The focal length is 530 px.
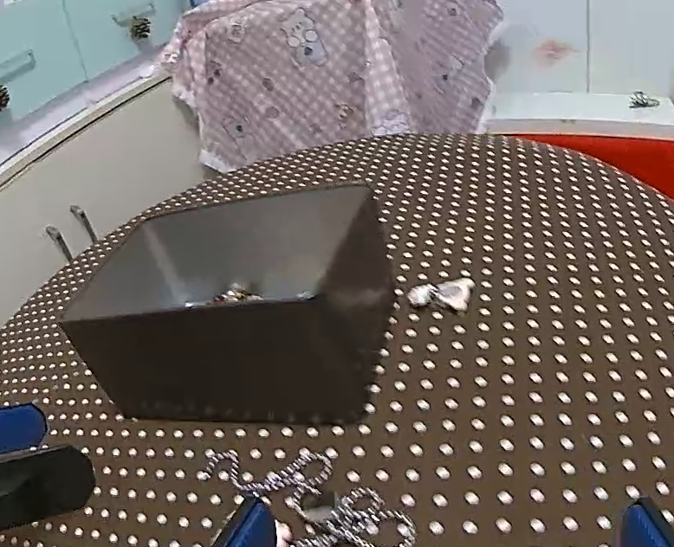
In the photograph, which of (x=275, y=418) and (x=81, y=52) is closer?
(x=275, y=418)

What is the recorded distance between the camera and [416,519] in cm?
17.3

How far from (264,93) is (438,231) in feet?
2.974

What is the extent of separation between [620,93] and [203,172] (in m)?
1.236

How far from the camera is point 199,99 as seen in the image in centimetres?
114.3

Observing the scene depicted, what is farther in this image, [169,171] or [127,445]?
[169,171]

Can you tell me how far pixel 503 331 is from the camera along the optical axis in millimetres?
242

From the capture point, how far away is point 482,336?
24.3 centimetres

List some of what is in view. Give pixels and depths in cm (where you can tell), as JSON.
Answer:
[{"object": "chain", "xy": [335, 538]}, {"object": "box", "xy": [231, 356], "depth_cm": 21.2}]

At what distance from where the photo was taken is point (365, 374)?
8.94 inches

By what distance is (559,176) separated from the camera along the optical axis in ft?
1.173

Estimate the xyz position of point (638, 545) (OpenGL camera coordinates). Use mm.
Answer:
(59, -54, -85)

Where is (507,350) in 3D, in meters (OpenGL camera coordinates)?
(0.077, -0.034, -0.232)

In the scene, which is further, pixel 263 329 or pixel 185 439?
pixel 185 439

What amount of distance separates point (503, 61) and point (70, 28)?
1.234 metres

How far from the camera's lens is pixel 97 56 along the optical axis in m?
1.018

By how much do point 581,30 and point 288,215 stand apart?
1519mm

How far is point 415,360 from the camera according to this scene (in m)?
0.241
